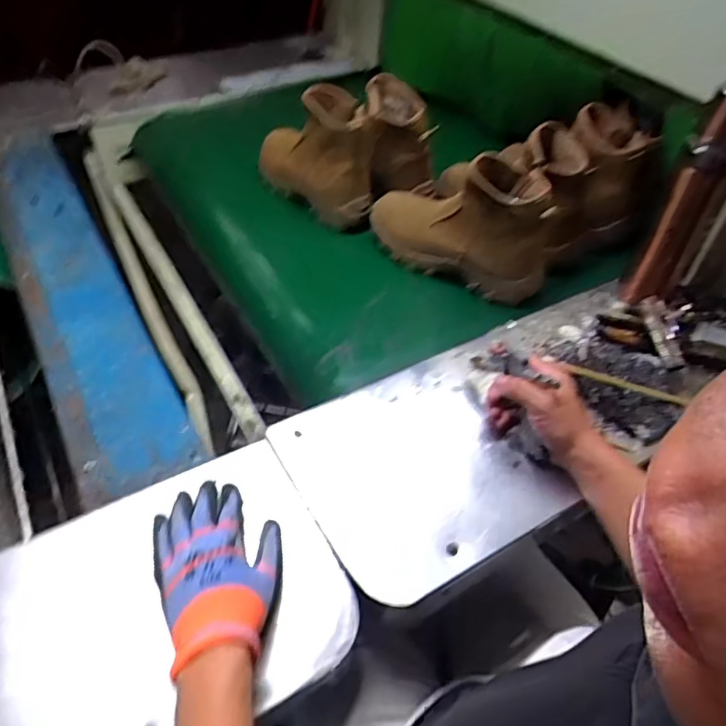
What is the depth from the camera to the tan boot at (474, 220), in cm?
79.9
